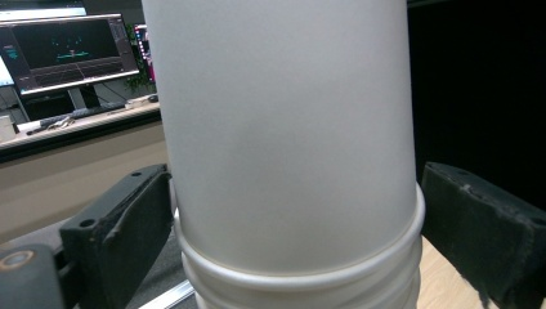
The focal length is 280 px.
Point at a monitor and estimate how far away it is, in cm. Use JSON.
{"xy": [65, 53], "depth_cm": 147.1}
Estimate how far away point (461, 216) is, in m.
0.077
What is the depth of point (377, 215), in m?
0.060
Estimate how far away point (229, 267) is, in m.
0.062
